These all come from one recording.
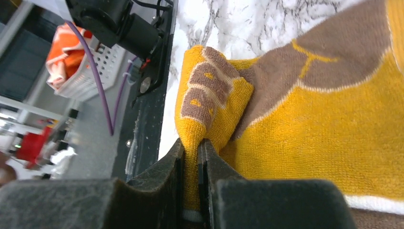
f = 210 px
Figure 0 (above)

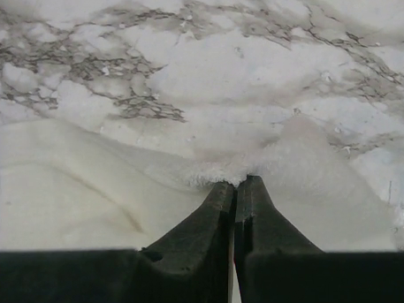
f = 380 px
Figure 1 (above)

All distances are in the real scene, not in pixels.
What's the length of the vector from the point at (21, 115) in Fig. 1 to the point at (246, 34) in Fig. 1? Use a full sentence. The distance of the point at (21, 115) in Fig. 1 from the point at (246, 34) in Fig. 1 is about 225 millimeters.
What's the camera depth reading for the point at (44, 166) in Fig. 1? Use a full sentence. Relative to the camera, the point at (44, 166) in Fig. 1 sits at a depth of 374 millimeters.
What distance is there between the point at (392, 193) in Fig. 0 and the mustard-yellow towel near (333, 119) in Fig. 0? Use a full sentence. A straight line from the point at (392, 193) in Fig. 0 to the mustard-yellow towel near (333, 119) in Fig. 0 would be 44 millimeters long.
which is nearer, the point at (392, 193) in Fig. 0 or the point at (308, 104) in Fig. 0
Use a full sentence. Depth-wise, of the point at (392, 193) in Fig. 0 and the point at (308, 104) in Fig. 0, the nearer is the point at (392, 193) in Fig. 0.
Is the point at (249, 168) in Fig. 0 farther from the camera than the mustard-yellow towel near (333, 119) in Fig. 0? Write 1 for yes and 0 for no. 1
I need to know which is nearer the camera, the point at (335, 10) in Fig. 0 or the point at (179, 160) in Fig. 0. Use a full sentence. Out of the point at (335, 10) in Fig. 0 and the point at (179, 160) in Fig. 0, closest to the camera is the point at (179, 160) in Fig. 0.
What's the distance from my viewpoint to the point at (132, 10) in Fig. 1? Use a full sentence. The point at (132, 10) in Fig. 1 is at a depth of 382 millimeters.
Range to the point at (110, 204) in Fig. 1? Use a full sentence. Along the camera's viewing axis, the point at (110, 204) in Fig. 1 is 360 millimeters out.
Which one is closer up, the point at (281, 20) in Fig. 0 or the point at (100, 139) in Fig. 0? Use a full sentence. Checking the point at (281, 20) in Fig. 0 against the point at (100, 139) in Fig. 0, the one with less depth is the point at (281, 20) in Fig. 0.
